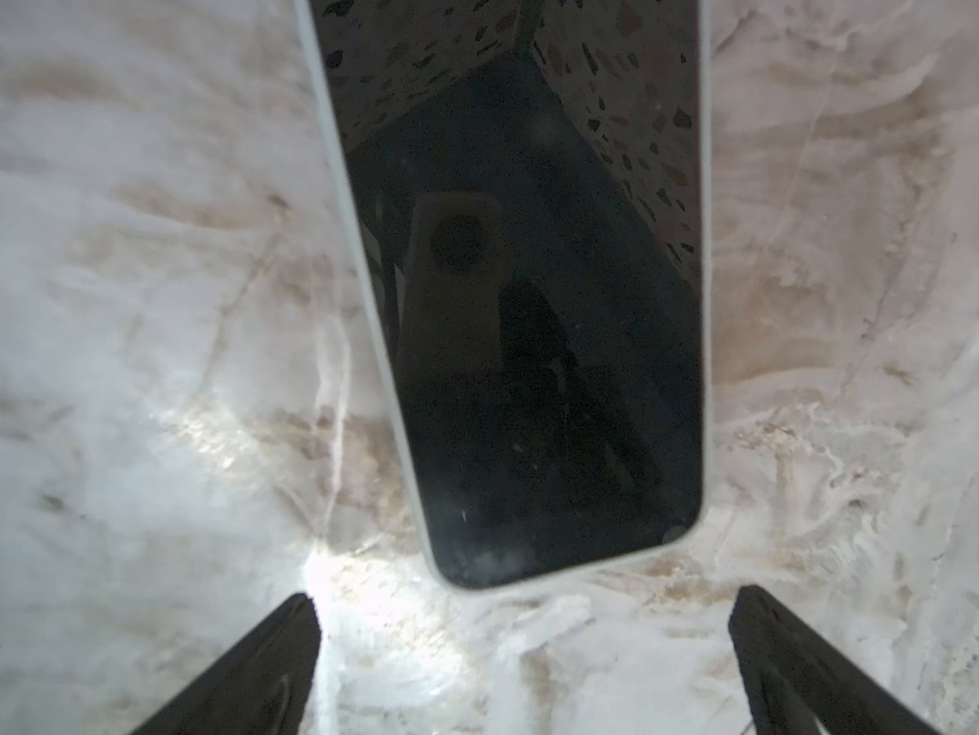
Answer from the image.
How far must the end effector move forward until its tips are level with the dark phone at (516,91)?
3 cm

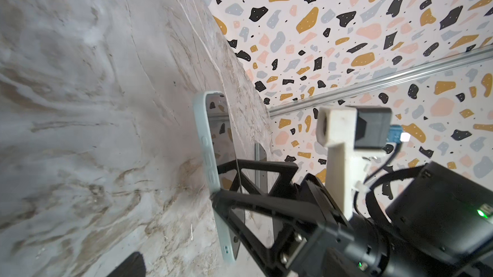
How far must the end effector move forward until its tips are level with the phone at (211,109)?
9 cm

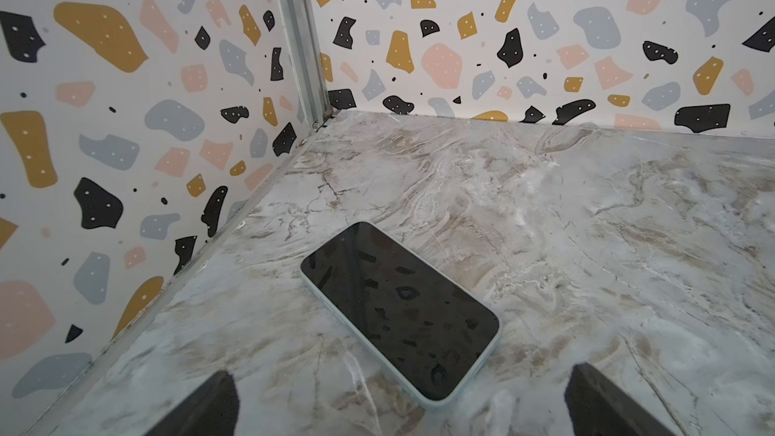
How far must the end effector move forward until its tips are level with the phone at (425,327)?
10 cm

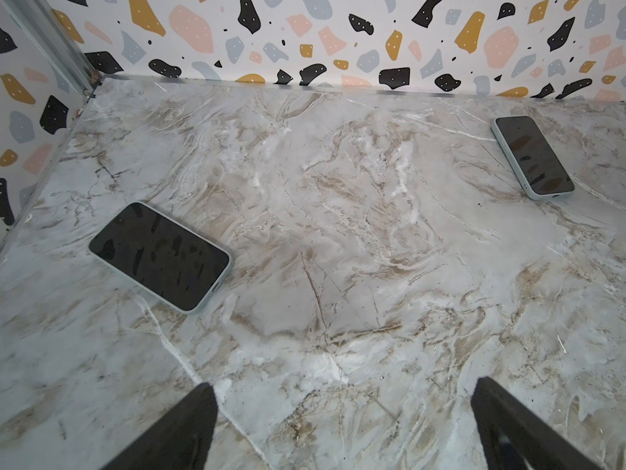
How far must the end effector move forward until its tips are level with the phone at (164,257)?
20 cm

